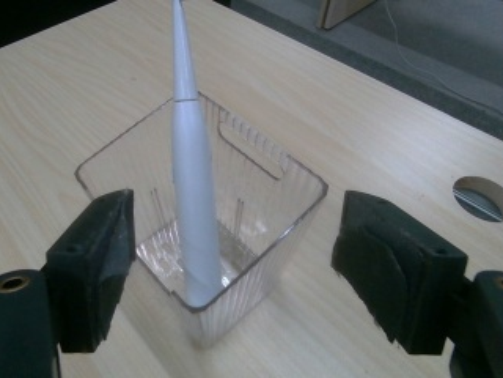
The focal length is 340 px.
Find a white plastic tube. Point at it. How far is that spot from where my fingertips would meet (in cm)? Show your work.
Where the fingertips would meet: pixel (232, 208), depth ≈ 11.2 cm
White plastic tube: pixel (192, 169), depth ≈ 20.2 cm
Forward = object depth − fingertip depth = 20.2 − 11.2 = 9.0 cm
Right of the fingertips ≈ -1.6 cm
Down from the fingertips ≈ -1.8 cm
Distance = √(forward² + right² + down²) = √(9.0² + (-1.6)² + (-1.8)²) = 9.3 cm
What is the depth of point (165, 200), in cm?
26.7
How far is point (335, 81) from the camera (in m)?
0.402
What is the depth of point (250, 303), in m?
0.220
